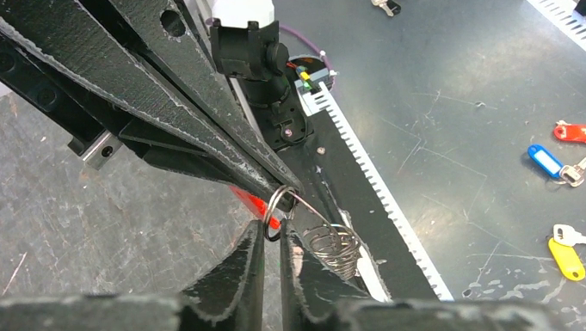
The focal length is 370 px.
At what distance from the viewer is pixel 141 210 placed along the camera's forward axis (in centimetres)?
51.9

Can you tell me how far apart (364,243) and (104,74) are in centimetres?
38.4

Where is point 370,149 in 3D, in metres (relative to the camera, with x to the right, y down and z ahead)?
(0.104, -0.022, 0.511)

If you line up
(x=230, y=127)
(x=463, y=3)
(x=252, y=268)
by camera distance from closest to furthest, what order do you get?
(x=252, y=268), (x=230, y=127), (x=463, y=3)

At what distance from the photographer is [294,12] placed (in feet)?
2.158

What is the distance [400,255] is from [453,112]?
21.6 cm

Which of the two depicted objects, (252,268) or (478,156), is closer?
(252,268)

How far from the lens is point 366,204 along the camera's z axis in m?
0.473

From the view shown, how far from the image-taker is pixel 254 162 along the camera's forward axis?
0.467 ft

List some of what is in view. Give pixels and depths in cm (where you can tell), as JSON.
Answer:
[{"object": "wire coil", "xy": [334, 250]}, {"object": "yellow key", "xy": [566, 258], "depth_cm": 40.7}, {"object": "grey metal ring", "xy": [278, 207]}]

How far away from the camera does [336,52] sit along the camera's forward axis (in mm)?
599

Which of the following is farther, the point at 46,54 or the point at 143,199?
the point at 143,199

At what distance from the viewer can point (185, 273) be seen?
46.5 centimetres

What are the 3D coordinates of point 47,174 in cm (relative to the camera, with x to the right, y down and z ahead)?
(-39.3, 1.5, 57.5)

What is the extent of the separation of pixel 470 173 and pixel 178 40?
436 millimetres

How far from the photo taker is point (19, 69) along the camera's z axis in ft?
0.393

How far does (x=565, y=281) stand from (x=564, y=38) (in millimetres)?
350

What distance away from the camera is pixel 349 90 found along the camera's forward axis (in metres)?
0.562
